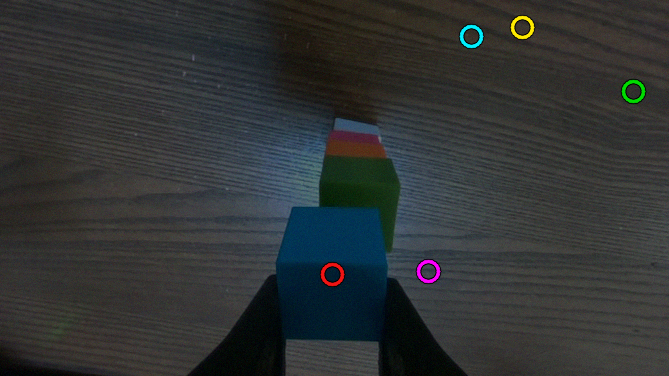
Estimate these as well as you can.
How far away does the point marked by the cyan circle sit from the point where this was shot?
184 mm

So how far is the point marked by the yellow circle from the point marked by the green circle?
79 mm

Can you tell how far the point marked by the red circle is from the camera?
79 mm

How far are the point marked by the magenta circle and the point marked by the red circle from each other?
182 mm

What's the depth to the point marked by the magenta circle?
244 mm

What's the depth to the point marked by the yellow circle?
182 mm

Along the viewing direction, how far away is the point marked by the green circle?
195 mm

